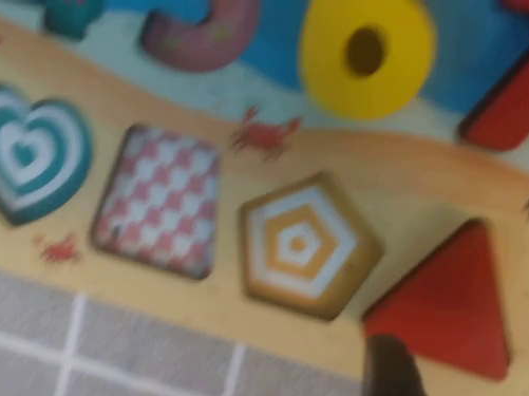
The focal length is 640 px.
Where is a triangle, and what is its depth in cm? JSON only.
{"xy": [451, 306], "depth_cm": 15.7}
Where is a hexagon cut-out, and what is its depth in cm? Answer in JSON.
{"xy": [298, 246], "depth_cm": 16.3}
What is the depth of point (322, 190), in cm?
15.8
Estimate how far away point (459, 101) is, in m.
0.145
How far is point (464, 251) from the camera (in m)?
0.153
